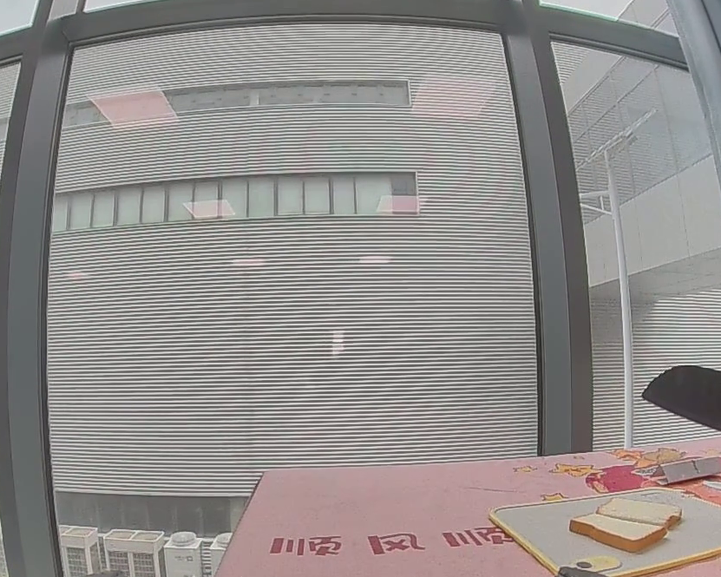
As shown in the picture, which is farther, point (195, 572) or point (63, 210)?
point (63, 210)

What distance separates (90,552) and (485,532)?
1189 mm

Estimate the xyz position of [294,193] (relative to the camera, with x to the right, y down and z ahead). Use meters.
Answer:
(-0.177, -0.262, 1.234)

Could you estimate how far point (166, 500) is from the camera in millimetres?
1072

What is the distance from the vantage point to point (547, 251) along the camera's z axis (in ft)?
3.95

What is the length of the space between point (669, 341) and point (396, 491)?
111.3 cm

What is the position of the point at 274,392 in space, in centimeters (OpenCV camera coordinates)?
(-22.3, 27.1, 115.0)

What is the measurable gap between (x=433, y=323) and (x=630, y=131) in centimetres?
91.2

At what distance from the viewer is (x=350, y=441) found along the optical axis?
3.771 feet

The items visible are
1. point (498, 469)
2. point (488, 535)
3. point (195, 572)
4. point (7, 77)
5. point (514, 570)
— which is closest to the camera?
point (514, 570)

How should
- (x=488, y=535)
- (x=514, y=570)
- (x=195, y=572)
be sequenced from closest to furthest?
(x=514, y=570)
(x=488, y=535)
(x=195, y=572)

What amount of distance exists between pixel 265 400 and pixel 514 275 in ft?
2.51

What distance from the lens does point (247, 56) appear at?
1281mm

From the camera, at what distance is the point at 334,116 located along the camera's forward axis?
1.28 m

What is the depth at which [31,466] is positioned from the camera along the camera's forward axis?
96.2 cm

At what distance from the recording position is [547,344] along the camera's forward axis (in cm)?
118.8

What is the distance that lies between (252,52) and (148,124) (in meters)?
0.38

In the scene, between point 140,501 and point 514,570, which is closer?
point 514,570

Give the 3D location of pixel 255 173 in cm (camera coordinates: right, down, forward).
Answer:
(-28.5, -32.0, 123.2)

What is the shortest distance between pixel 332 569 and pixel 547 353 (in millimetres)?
997

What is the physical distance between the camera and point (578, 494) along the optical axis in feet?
1.69

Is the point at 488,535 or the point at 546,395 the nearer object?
the point at 488,535

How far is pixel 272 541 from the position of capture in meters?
0.39
